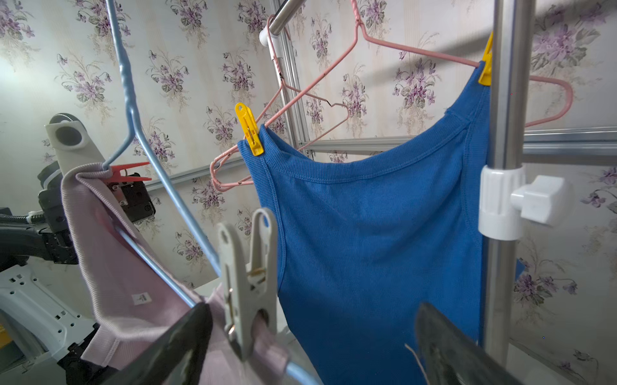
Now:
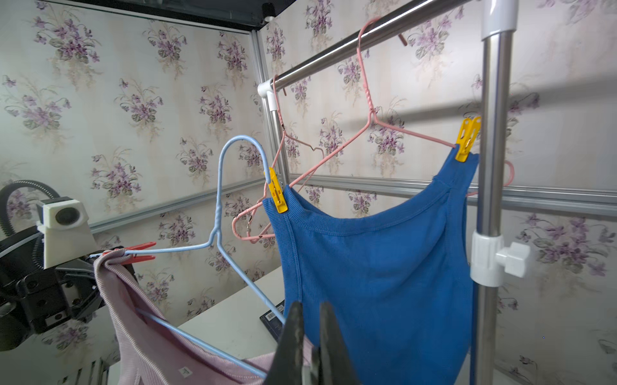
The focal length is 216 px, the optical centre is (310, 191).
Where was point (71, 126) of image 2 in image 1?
[113, 99]
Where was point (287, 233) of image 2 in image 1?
[265, 179]
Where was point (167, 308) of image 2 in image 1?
[202, 267]
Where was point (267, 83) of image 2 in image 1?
[266, 27]
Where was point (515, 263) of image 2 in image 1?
[537, 203]
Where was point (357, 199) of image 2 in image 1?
hidden
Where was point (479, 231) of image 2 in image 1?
[490, 165]
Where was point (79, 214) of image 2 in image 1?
moved
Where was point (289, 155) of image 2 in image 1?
[312, 121]
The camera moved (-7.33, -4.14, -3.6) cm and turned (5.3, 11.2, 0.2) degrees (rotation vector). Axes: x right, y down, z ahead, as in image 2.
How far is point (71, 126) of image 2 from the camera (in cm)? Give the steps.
Match in image 1: (113, 99)
Lens distortion: small
Corrected for the turn = (113, 99) rotated by (-5.3, -11.2, -0.2) degrees = (28, 104)
Parallax in x = 28 - 71 = -43 px
Pixels from centre = 28 - 310 = -282 px
Depth = (focal length * move right - pixels from centre * move ahead) / parallax = (216 * (-7.33) - (-282) * (-3.6)) / (-43) = (-1583.28 - 1015.2) / (-43) = -2598.48 / (-43) = 60.4 cm
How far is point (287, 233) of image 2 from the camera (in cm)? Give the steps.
Match in image 1: (265, 179)
Lens distortion: small
Corrected for the turn = (265, 179) rotated by (-5.3, -11.2, -0.2) degrees = (218, 199)
Parallax in x = 218 - 287 = -69 px
Pixels from centre = 218 - 310 = -92 px
Depth = (focal length * move right - pixels from centre * move ahead) / parallax = (216 * (-7.33) - (-92) * (-3.6)) / (-69) = (-1583.28 - 331.2) / (-69) = -1914.48 / (-69) = 27.7 cm
